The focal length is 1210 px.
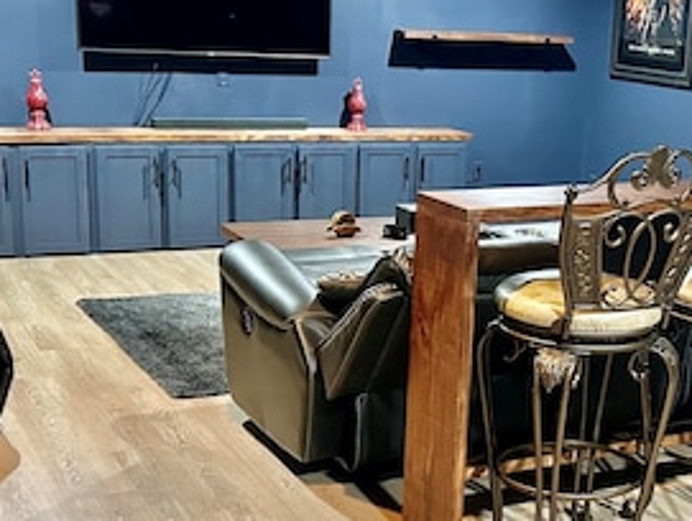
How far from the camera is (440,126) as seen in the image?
27.0 feet

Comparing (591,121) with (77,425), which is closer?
(77,425)

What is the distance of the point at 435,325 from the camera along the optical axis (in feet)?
10.1

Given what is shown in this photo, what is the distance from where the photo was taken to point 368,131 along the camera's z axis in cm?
764

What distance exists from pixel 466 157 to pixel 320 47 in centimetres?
121

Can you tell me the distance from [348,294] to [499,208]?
73 centimetres

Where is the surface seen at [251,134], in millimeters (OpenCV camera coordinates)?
(-526, -719, 7200)

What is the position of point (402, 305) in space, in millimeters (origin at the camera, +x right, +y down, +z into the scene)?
(156, 123, 3335)

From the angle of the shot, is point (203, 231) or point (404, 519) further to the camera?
point (203, 231)

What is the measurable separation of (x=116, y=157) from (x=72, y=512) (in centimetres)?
360

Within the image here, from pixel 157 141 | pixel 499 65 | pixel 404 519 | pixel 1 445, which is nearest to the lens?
pixel 404 519

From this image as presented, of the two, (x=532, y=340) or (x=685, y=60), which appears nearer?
(x=532, y=340)

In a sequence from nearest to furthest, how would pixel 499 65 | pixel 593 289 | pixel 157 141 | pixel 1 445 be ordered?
pixel 593 289 < pixel 1 445 < pixel 157 141 < pixel 499 65

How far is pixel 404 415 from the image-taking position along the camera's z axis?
3.62 m

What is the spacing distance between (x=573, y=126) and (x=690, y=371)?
495 centimetres

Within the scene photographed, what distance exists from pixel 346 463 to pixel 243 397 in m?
0.54

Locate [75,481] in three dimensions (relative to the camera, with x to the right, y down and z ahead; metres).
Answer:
(-0.82, 0.68, 3.81)

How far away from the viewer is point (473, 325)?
3.16 m

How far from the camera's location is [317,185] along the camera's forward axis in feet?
24.2

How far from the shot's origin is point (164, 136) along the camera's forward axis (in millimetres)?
6998

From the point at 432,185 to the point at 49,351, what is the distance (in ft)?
10.8

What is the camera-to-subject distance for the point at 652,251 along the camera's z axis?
2839 millimetres

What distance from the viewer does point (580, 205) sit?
289 cm
